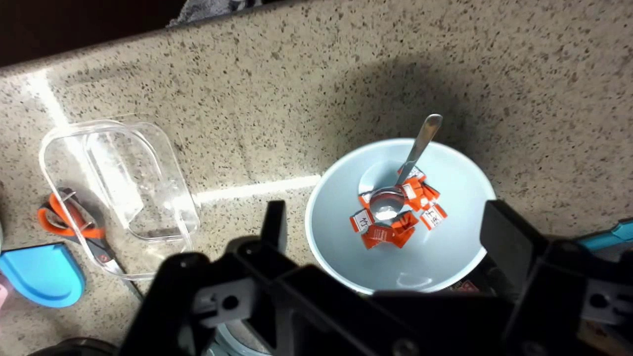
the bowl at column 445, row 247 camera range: 39.0 cm
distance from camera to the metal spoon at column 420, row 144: 30.0 cm
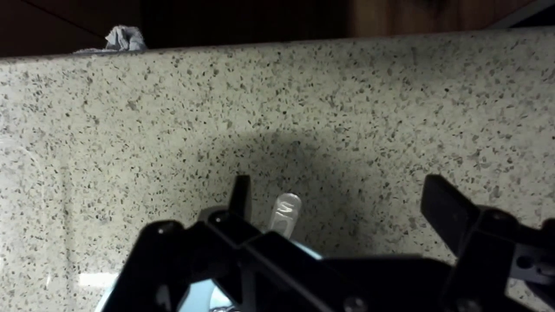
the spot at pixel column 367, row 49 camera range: 24.4 cm
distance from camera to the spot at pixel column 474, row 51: 23.8 cm
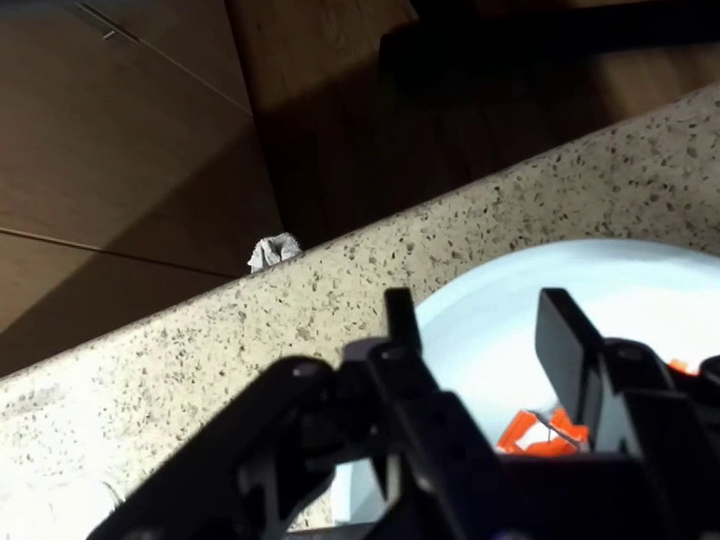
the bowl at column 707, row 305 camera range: 20.8 cm
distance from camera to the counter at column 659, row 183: 26.2 cm
